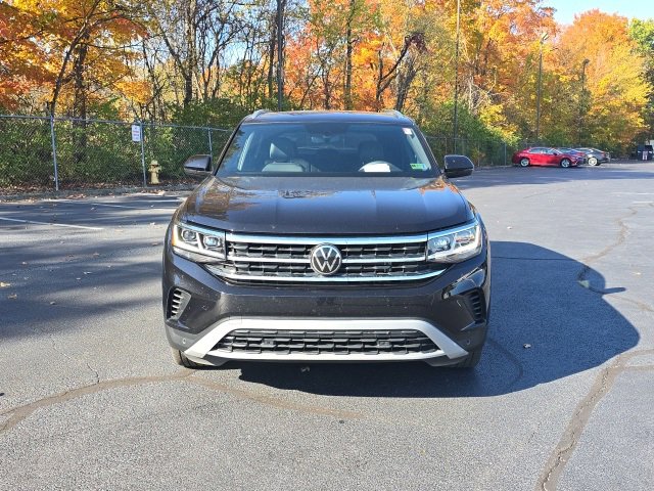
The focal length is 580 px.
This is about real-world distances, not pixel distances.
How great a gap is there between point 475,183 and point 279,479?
22.7 metres

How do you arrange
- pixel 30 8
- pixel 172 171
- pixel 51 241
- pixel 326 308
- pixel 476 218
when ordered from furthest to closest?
1. pixel 172 171
2. pixel 30 8
3. pixel 51 241
4. pixel 476 218
5. pixel 326 308

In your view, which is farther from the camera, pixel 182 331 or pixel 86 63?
pixel 86 63

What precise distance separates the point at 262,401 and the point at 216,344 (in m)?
0.51

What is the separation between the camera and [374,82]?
36.9 meters

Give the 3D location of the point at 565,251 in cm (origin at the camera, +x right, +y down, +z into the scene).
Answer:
(343, 8, 829)

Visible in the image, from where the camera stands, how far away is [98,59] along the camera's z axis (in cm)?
2109

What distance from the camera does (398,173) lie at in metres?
4.39

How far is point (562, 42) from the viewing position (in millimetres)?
66812

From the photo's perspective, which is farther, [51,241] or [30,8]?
[30,8]

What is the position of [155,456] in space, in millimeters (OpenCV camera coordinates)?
(-830, 1023, 2797)

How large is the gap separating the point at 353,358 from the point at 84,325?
2.67 meters

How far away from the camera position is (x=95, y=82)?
71.2 ft

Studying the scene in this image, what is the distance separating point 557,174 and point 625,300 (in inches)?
1179

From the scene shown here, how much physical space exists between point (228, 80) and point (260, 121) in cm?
2285

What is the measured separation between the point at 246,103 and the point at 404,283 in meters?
23.8

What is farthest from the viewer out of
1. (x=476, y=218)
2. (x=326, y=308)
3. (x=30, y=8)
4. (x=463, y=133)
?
(x=463, y=133)

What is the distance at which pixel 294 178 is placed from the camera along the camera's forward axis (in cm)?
412

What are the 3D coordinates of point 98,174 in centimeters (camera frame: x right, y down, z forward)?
(-720, -224, 1820)

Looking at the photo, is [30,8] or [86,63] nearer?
[30,8]

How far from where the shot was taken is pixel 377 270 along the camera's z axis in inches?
123

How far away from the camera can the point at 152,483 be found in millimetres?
2578

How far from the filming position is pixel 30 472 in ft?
8.68
